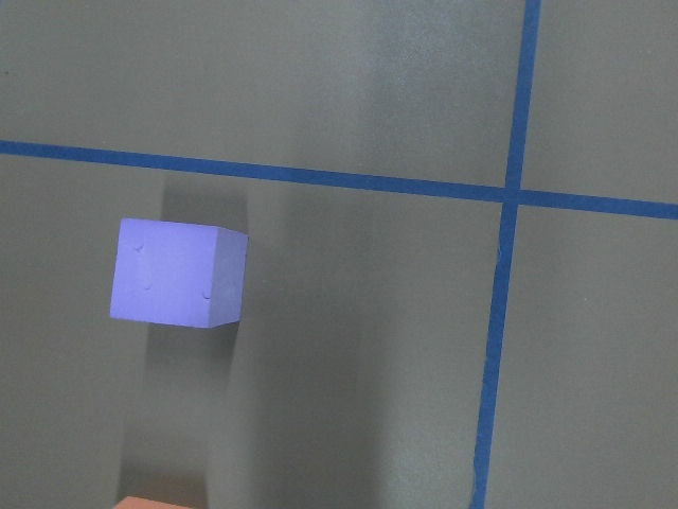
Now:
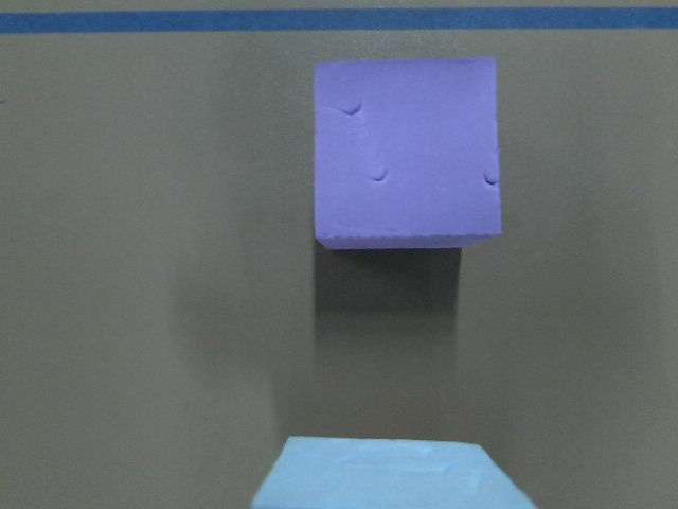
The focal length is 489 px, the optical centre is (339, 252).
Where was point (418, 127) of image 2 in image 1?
[171, 262]
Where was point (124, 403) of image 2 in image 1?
[29, 391]
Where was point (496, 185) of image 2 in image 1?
[208, 299]
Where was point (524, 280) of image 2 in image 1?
[276, 345]
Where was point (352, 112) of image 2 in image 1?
[138, 249]
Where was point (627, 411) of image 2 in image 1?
[329, 438]
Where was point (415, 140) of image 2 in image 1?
[169, 269]
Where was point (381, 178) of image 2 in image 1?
[148, 288]
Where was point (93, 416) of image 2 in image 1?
[10, 396]
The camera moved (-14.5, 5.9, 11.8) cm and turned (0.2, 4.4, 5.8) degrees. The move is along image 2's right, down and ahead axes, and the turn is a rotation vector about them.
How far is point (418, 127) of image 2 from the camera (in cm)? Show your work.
In image 1: (171, 262)
Lens distortion: small
With the camera's turn undone = (171, 262) rotated by (-0.2, -4.4, -5.8) degrees = (130, 283)
Shift in x = 130 − 418 = -288 px
Pixels from centre = 130 − 339 = -209 px
Depth = (focal length × move right − pixels from centre × move ahead) ÷ shift = (489 × (-14.5) − (-209) × 11.8) ÷ (-288) = (-7090.5 − (-2466.2)) ÷ (-288) = -4624.3 ÷ (-288) = 16.1 cm
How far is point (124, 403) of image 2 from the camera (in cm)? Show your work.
In image 1: (29, 391)
Lens distortion: small
With the camera's turn undone = (29, 391) rotated by (-0.2, -4.4, -5.8) degrees = (-10, 435)
Shift in x = -10 − 124 = -134 px
Pixels from centre = -10 − 339 = -349 px
Depth = (focal length × move right − pixels from centre × move ahead) ÷ shift = (489 × (-14.5) − (-349) × 11.8) ÷ (-134) = (-7090.5 − (-4118.2)) ÷ (-134) = -2972.3 ÷ (-134) = 22.2 cm
